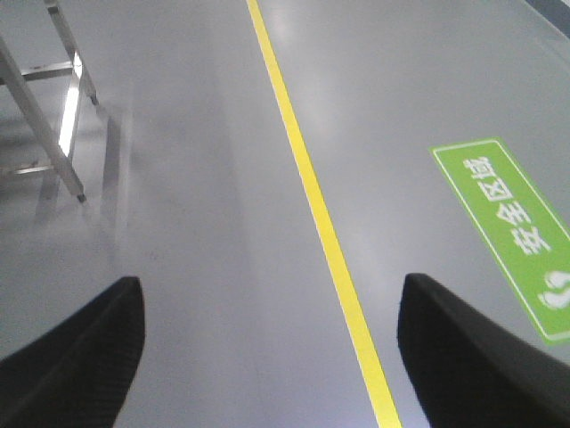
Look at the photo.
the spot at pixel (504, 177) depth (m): 1.51
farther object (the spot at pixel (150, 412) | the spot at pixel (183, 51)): spot at pixel (183, 51)
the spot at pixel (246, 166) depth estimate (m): 1.59
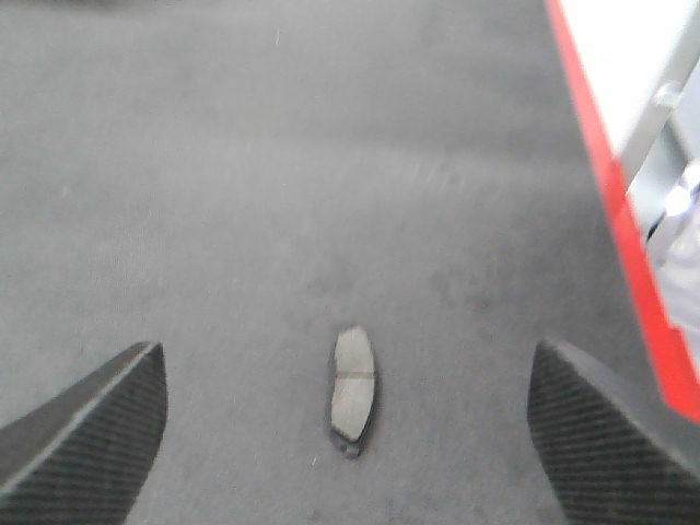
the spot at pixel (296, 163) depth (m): 0.65
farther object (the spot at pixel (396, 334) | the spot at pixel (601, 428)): spot at pixel (396, 334)
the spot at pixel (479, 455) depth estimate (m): 0.42
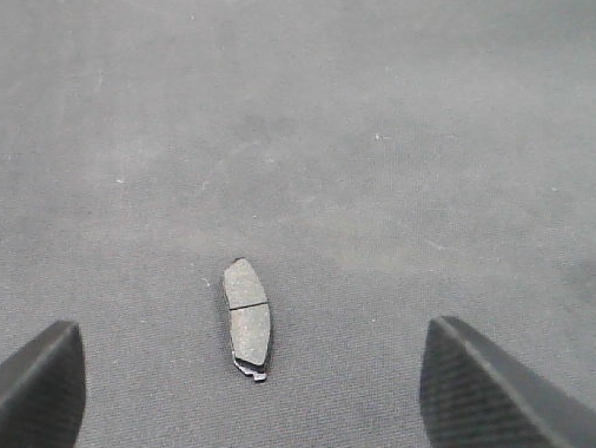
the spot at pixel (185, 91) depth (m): 0.68
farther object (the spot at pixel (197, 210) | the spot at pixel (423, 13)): spot at pixel (423, 13)
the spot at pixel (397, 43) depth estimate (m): 0.74
